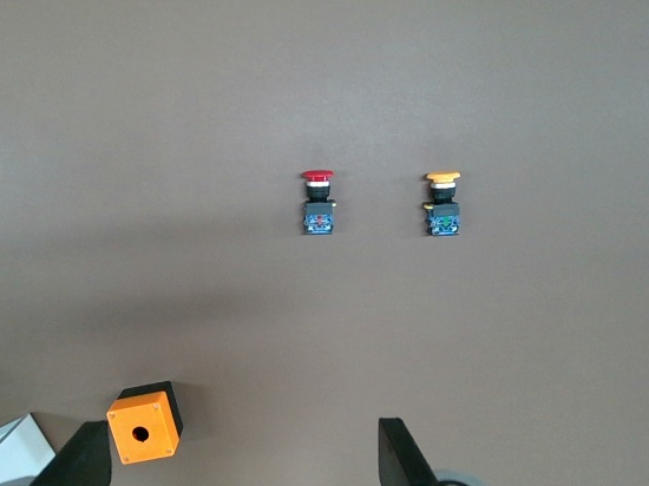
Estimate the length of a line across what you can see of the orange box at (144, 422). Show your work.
Real size ≈ 9.6 cm
Opposite edges: (138, 387), (151, 459)
Size in the image = √((151 - 138)² + (459 - 387)²) = 73 px
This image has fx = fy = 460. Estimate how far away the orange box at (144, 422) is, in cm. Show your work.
Distance = focal length × real size / size in the image = 460 × 9.6 / 73 = 60.5 cm
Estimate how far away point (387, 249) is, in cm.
59.5
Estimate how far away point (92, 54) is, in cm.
55.2
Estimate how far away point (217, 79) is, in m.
0.555
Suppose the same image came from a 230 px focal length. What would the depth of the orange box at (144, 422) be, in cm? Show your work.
Distance = focal length × real size / size in the image = 230 × 9.6 / 73 = 30.2 cm
